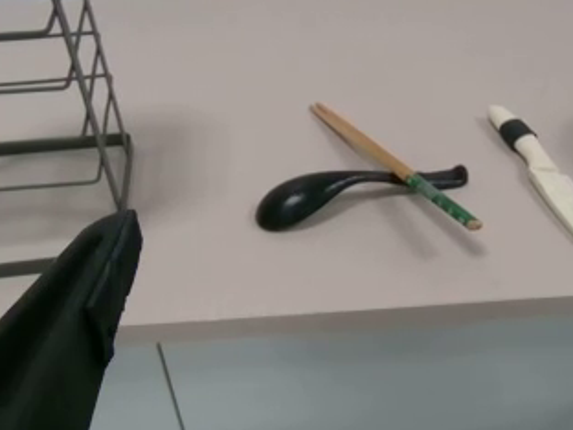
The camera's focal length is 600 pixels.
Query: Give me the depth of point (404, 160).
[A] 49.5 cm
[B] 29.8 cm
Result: A
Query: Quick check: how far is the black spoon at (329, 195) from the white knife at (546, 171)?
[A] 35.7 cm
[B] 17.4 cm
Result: B
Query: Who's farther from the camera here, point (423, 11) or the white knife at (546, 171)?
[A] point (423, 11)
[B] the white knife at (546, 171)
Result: A
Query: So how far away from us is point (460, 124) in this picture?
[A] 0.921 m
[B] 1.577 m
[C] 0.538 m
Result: C
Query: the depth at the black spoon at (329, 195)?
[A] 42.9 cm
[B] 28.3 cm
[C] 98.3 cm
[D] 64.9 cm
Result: A
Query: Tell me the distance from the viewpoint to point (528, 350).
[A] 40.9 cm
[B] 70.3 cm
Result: A
